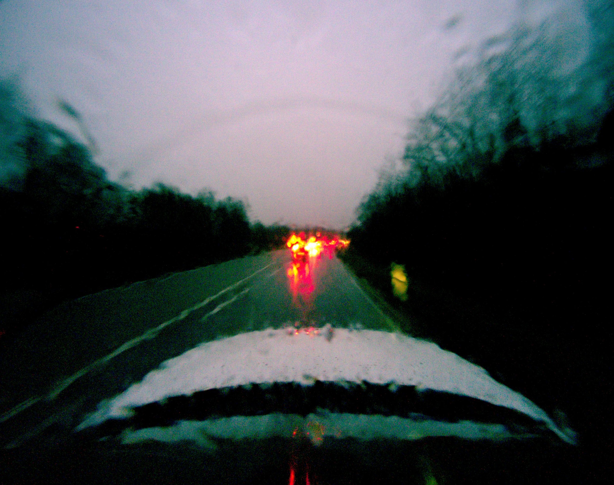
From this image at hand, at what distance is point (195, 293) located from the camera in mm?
7095

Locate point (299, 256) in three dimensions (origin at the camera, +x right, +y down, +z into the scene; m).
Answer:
(-1.08, 1.42, 21.02)

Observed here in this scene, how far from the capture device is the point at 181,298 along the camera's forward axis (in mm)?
6436

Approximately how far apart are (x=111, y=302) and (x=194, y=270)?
6.97 meters

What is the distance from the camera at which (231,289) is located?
26.1 ft

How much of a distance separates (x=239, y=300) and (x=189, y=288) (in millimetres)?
2713

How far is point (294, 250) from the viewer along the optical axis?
2096 centimetres

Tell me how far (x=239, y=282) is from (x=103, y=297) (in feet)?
13.1

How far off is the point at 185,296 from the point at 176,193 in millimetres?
19522

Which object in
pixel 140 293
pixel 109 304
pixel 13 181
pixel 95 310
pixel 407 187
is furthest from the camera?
pixel 407 187

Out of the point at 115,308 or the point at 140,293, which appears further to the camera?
the point at 140,293

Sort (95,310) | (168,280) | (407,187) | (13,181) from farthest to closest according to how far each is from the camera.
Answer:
(407,187), (13,181), (168,280), (95,310)

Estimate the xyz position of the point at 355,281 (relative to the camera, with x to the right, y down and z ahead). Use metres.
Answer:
(1.74, 1.57, 9.12)

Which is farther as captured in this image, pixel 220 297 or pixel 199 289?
pixel 199 289

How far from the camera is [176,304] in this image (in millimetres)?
5762

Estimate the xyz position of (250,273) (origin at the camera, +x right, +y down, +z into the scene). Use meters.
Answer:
(-3.01, 1.58, 11.46)

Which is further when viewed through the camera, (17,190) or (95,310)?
(17,190)

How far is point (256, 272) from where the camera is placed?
1215 cm

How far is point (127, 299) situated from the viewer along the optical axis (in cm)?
632

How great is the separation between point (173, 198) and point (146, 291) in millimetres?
17878

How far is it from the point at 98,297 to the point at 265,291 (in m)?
4.66

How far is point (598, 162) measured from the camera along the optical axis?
40.8 feet

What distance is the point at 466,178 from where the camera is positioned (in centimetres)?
1089
